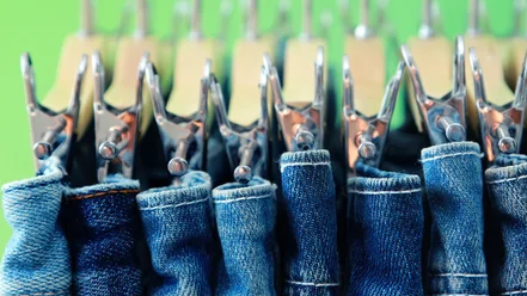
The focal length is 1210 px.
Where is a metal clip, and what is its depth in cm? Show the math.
Pixel: (116, 124)
Opposite edges: (98, 51), (103, 182)
Span in the image = sqrt((103 - 98)^2 + (182 - 51)^2) = 131 px
Physical span ≈ 5.8 cm
Distance = focal length * physical span / span in the image = 1210 * 5.8 / 131 = 53.6 cm
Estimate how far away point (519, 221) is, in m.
0.51
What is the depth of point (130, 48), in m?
0.59
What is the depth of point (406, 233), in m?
0.50
